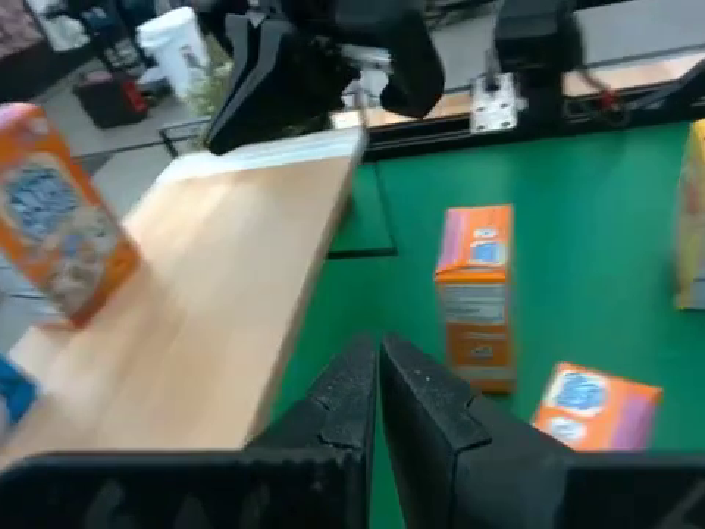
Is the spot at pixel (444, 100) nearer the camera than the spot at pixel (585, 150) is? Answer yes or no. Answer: No
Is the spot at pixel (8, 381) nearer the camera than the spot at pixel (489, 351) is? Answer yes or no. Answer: Yes
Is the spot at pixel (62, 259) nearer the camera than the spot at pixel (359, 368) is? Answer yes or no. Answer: No
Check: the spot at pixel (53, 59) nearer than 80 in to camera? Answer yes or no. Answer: No
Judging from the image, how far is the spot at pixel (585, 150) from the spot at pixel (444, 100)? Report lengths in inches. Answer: 9.8 in
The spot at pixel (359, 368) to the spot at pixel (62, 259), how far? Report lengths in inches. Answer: 10.7 in
